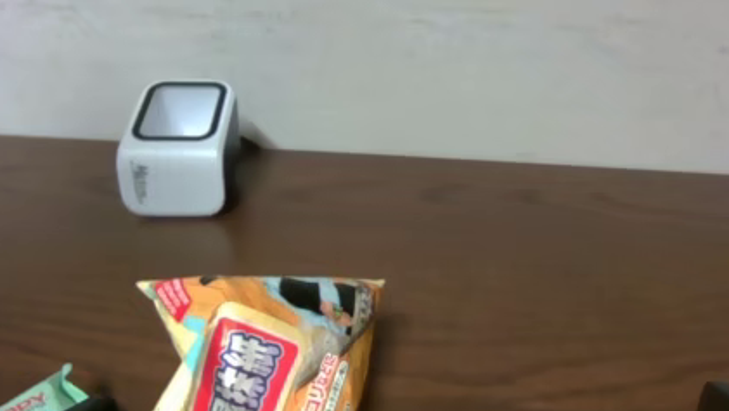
Measured from the camera, pixel (x=199, y=137) is 48 centimetres away.
The image puts pixel (x=245, y=84) at a depth of 59 centimetres.
In this image, the depth of the pale wall @ (x=544, y=32) is roughly 53 centimetres.
Along the camera's viewing axis, pixel (x=631, y=170) is 57 centimetres out.
The camera sees pixel (x=665, y=222) at a depth of 48 centimetres.
The range from the camera to pixel (x=582, y=410) is 30 centimetres.
